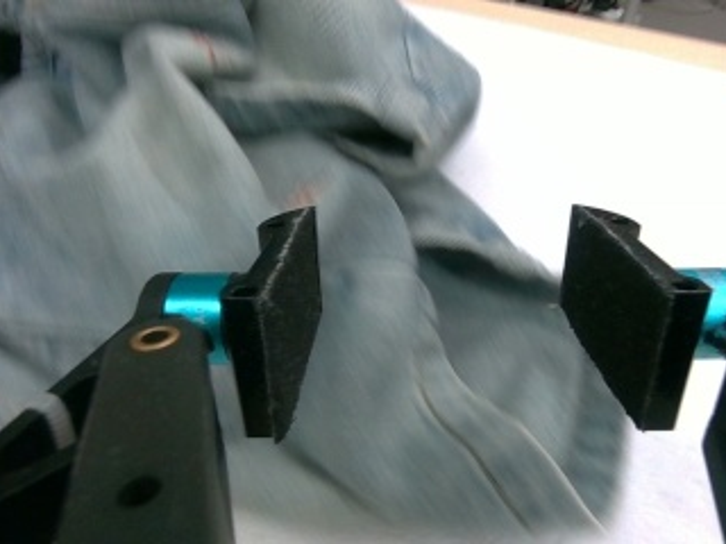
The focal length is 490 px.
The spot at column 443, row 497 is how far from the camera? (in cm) 14.0 cm
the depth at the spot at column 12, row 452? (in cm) 6.5 cm
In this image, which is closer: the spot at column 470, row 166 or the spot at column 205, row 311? the spot at column 205, row 311
